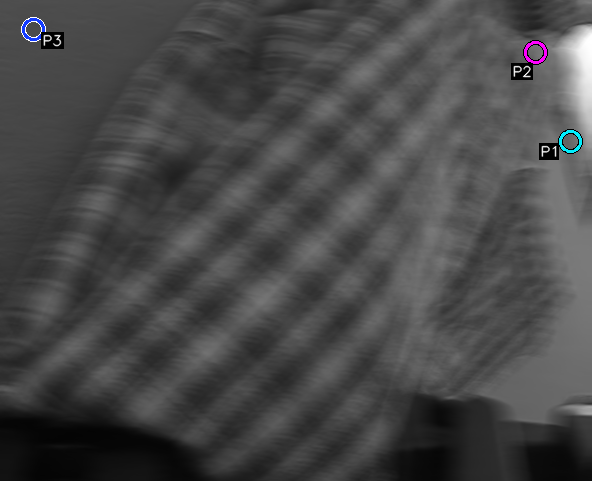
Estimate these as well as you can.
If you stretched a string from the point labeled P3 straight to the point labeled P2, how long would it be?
Between the point labeled P3 and the point labeled P2, the distance is 24.7 cm.
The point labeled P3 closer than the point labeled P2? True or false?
true
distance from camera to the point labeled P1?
Measured from the camera, the point labeled P1 is 58.3 cm away.
